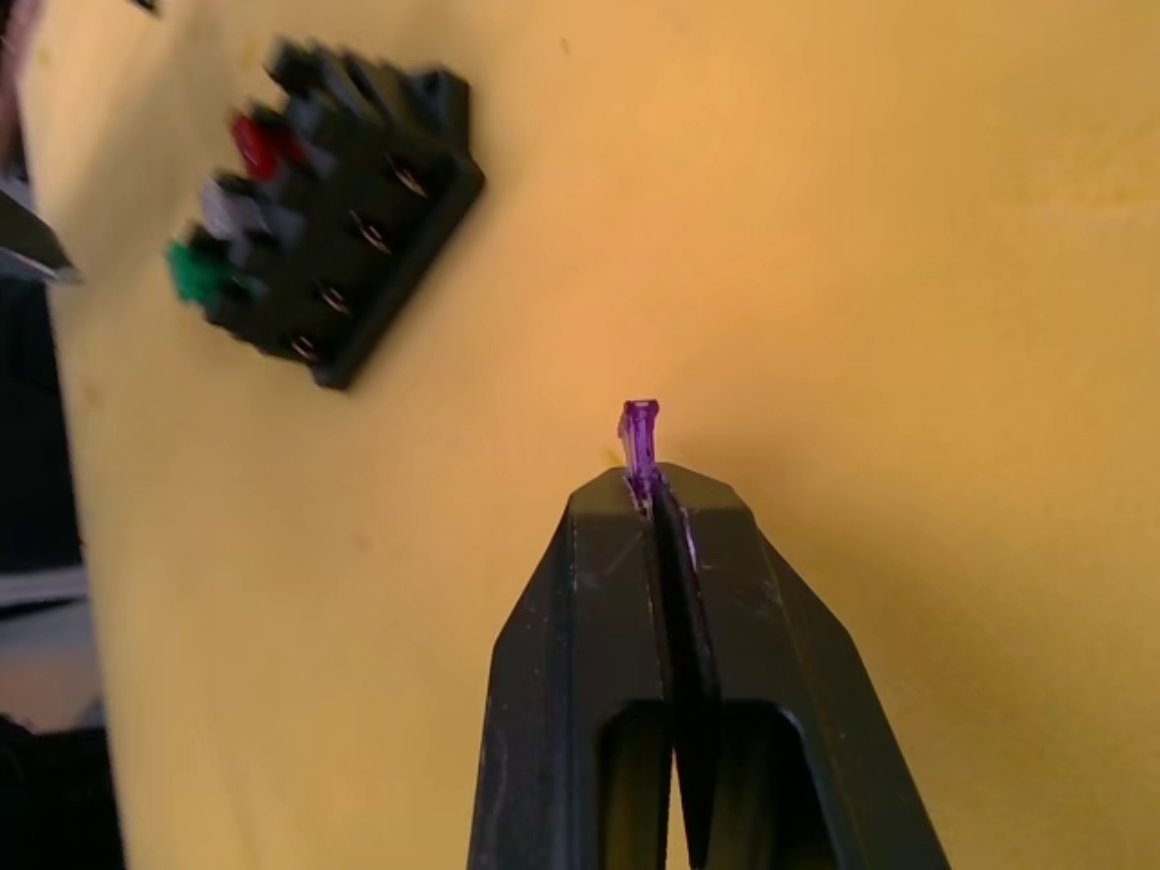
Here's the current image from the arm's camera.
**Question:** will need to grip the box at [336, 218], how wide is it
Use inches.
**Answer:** 1.9 in.

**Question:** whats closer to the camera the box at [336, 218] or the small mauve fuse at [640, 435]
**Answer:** The small mauve fuse.

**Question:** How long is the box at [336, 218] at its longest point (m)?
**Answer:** 0.071 m.

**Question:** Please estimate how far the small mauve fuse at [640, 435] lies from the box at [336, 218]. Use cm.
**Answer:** 8.5 cm.

